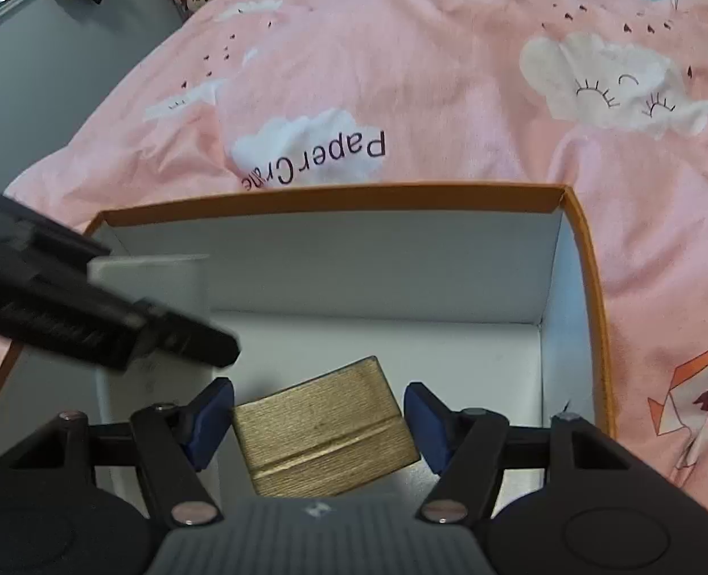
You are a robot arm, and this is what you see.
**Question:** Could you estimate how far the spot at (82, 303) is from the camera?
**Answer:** In camera coordinates, the spot at (82, 303) has a depth of 11.5 cm.

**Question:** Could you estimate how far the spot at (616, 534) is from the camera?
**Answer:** In camera coordinates, the spot at (616, 534) has a depth of 4.5 cm.

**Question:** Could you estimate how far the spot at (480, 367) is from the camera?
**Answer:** In camera coordinates, the spot at (480, 367) has a depth of 25.8 cm.

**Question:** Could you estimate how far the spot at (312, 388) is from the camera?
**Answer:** In camera coordinates, the spot at (312, 388) has a depth of 13.5 cm.

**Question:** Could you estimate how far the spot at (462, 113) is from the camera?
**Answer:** In camera coordinates, the spot at (462, 113) has a depth of 31.4 cm.

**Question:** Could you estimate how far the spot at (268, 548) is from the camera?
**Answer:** In camera coordinates, the spot at (268, 548) has a depth of 4.8 cm.

